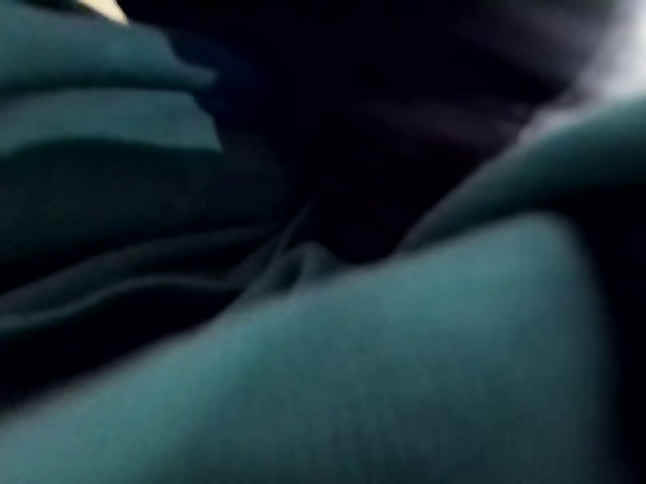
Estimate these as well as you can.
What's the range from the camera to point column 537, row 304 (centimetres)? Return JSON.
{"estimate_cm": 3.1}

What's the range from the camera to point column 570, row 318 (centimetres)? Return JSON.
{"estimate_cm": 3.1}

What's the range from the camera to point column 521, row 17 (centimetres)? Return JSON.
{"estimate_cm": 8.9}

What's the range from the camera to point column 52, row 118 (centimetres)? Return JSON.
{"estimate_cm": 5.7}

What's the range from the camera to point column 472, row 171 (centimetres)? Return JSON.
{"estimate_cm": 7.7}

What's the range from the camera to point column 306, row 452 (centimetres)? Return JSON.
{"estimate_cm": 2.6}

